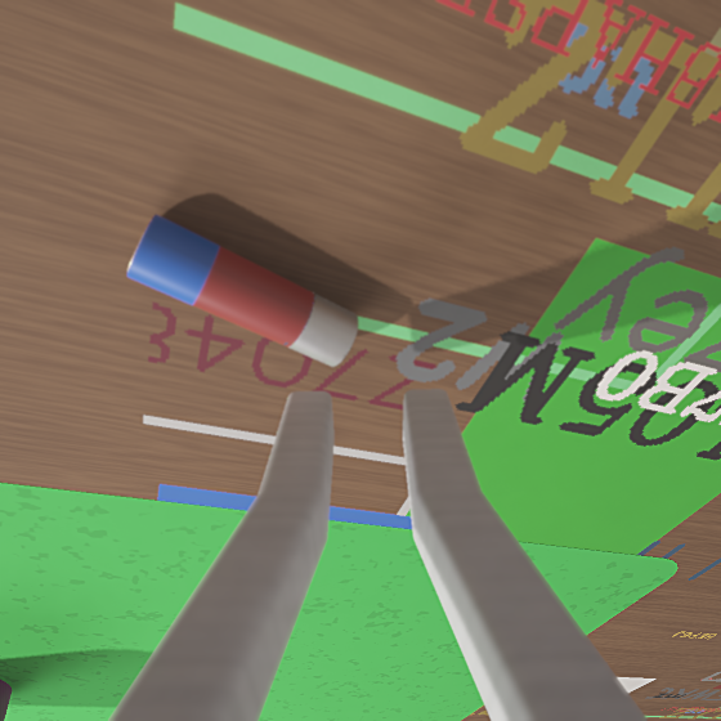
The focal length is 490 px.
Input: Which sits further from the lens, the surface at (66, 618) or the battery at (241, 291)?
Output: The surface at (66, 618)
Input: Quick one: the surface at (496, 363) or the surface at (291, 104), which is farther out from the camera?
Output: The surface at (496, 363)
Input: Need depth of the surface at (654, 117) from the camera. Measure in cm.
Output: 9.9 centimeters
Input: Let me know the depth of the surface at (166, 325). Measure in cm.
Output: 12.4 centimeters
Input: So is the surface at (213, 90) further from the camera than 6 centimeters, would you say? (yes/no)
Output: Yes
